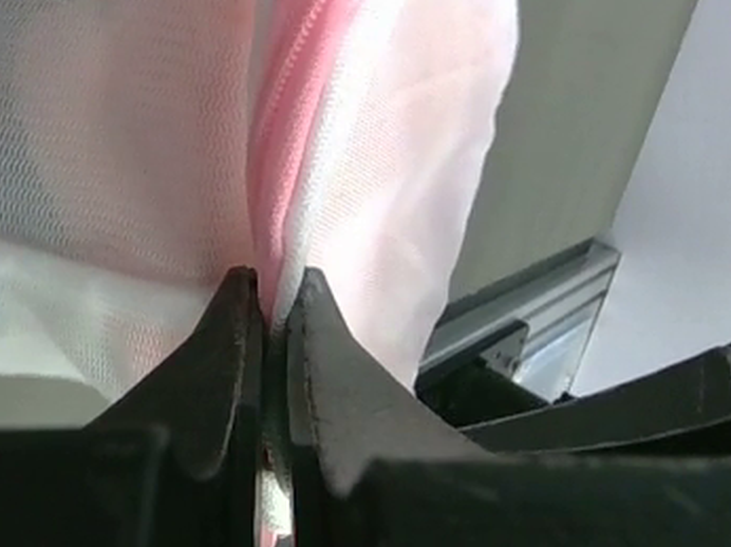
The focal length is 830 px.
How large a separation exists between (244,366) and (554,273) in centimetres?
66.0

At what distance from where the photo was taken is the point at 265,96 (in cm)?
11.7

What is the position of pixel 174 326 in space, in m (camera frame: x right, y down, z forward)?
(-0.033, 0.009, 0.142)

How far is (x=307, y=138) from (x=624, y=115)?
2.017 feet

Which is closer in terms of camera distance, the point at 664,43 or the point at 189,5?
the point at 189,5

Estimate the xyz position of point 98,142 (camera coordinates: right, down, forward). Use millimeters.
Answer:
(-47, -23, 140)

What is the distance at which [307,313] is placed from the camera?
0.388 feet

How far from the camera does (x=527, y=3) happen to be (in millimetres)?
453

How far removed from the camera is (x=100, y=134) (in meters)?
0.139

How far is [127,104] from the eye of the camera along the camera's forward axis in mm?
138

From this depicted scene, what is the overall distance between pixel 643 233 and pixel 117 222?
759mm

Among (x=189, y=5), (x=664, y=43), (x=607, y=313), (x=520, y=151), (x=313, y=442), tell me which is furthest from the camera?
(x=607, y=313)

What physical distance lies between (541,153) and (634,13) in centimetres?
12.8

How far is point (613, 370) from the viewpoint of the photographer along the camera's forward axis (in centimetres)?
89.4

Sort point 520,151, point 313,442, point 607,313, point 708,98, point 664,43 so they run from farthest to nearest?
point 607,313 → point 708,98 → point 664,43 → point 520,151 → point 313,442

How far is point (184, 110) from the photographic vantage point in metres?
0.136

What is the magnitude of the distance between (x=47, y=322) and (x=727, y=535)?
142 millimetres

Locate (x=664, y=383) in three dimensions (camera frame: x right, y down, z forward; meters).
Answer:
(0.077, 0.028, 0.228)

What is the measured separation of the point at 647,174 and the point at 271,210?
2.465ft

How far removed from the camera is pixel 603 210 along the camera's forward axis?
75.4cm

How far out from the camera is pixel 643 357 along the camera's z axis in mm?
871

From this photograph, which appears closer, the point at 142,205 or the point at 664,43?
the point at 142,205
